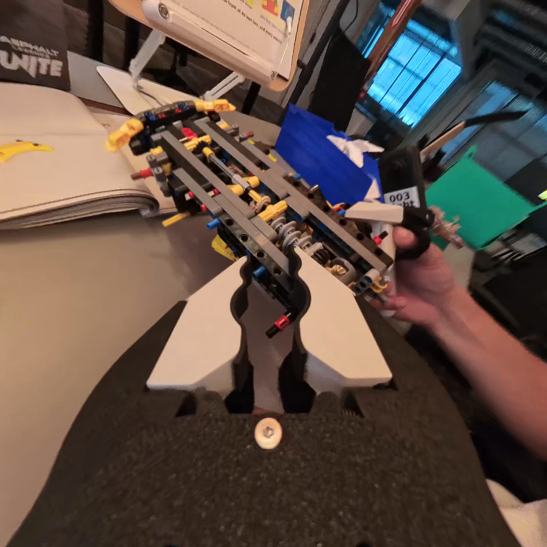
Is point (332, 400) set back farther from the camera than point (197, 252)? nope
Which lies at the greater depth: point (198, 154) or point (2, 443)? point (198, 154)
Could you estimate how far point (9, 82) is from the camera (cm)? 26.6 cm
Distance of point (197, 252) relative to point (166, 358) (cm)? 19.1 cm
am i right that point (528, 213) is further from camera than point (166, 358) yep
